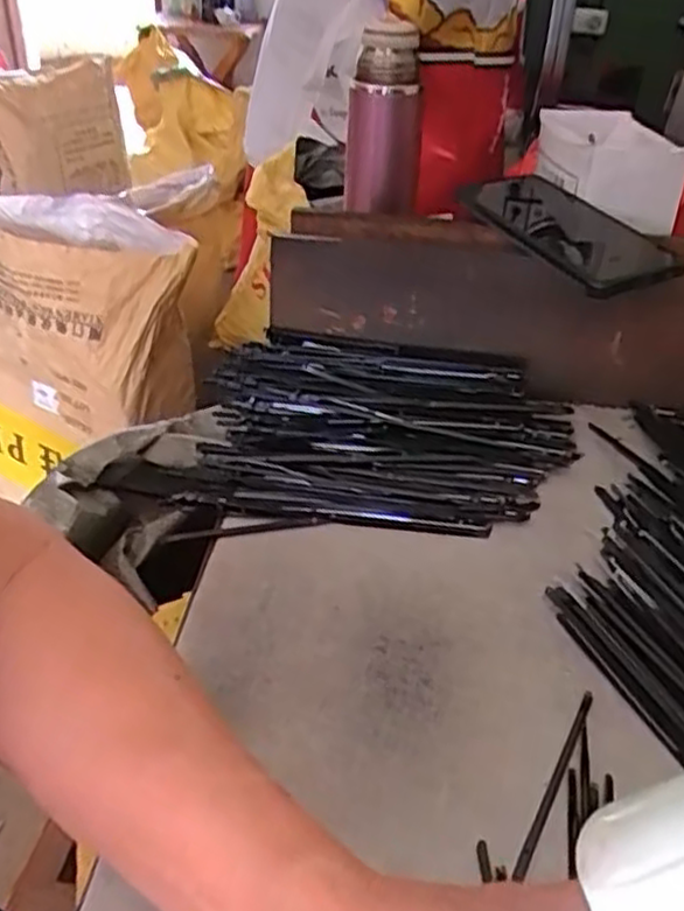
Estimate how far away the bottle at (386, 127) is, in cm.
71.0
